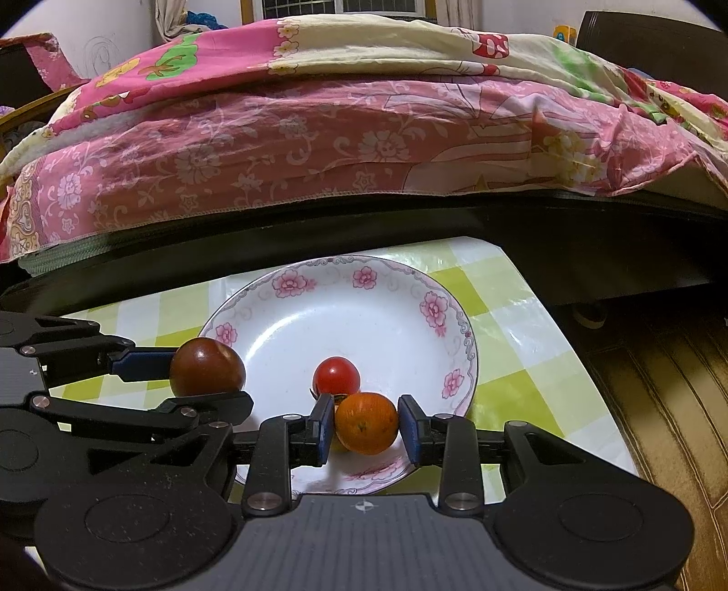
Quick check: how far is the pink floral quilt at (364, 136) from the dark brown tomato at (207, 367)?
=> 8.5 inches
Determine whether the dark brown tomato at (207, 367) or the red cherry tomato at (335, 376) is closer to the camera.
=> the dark brown tomato
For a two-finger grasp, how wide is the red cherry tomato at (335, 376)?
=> 1.1 inches
